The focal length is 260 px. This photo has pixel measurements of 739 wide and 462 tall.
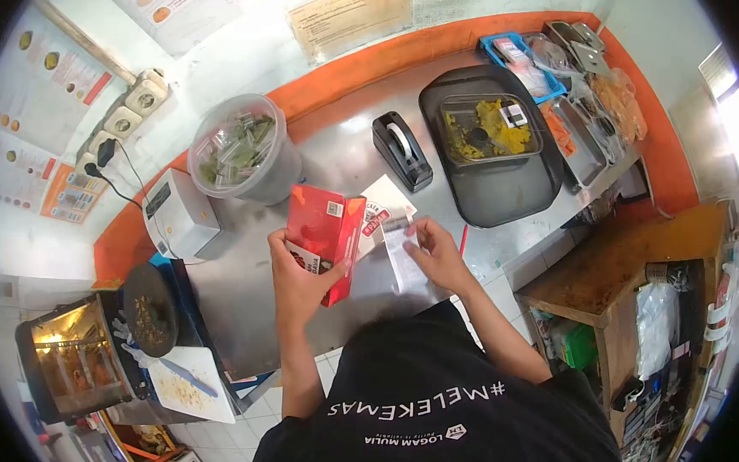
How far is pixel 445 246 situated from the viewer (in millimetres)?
405

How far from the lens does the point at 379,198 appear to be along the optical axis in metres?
0.560

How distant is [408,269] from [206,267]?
0.682m

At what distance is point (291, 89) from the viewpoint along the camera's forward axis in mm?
620

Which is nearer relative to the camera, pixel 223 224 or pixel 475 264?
pixel 475 264

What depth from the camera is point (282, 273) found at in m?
0.349

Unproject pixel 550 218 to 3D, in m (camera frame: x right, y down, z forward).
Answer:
(0.536, -0.032, 0.637)

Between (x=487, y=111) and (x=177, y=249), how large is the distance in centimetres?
100.6

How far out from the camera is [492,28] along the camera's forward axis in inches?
25.38

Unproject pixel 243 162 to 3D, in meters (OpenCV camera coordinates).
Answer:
(-0.287, -0.153, 0.530)

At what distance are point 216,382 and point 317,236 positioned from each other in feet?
2.381

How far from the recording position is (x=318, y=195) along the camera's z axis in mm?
373

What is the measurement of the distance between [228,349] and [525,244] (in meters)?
0.966

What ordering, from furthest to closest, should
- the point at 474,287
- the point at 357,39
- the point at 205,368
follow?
the point at 205,368
the point at 357,39
the point at 474,287

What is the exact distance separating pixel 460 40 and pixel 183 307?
132.6 centimetres

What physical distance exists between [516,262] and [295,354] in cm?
150.3

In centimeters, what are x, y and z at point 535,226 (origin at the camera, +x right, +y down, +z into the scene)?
(47.5, -0.8, 63.9)

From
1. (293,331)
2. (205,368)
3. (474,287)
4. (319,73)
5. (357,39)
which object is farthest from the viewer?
(205,368)

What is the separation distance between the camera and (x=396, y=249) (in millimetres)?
447

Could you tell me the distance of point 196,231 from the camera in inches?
24.34

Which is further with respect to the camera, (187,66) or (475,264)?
(475,264)

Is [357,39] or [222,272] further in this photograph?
[222,272]

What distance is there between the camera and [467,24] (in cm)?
60.2
